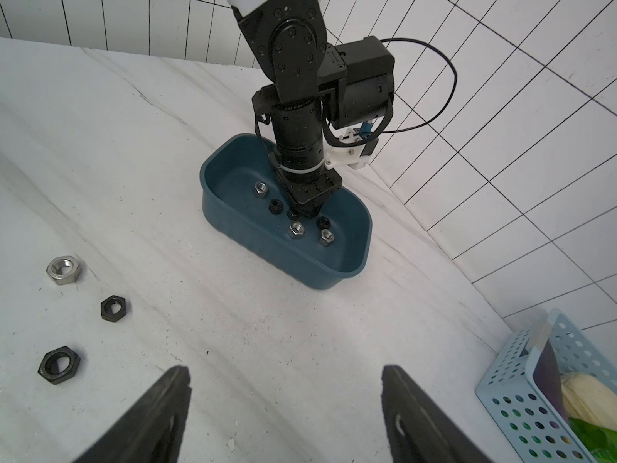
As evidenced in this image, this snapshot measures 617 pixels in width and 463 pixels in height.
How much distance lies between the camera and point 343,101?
0.846 ft

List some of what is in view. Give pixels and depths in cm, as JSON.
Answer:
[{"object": "silver nut", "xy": [64, 271], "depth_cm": 24.3}, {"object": "dark teal storage box", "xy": [287, 261], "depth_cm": 33.9}]

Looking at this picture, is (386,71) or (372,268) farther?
(372,268)

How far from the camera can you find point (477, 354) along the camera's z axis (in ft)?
1.461

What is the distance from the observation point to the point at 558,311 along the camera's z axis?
455mm

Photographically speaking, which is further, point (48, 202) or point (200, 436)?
point (48, 202)

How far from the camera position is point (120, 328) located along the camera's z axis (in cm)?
24.0

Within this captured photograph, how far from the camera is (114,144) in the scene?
359 mm

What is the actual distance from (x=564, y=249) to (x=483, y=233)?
112 mm

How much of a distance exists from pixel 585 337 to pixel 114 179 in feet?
2.419

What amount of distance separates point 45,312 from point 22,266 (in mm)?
53

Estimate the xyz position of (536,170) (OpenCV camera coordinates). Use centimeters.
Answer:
(37.9, -9.5, 47.1)

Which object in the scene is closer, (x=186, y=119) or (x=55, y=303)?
(x=55, y=303)

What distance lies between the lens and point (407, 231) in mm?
570

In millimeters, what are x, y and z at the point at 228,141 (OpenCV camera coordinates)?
(-120, -123, 373)

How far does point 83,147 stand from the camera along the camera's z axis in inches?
13.08

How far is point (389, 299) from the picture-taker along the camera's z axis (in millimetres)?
428

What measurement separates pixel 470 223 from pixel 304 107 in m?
0.459
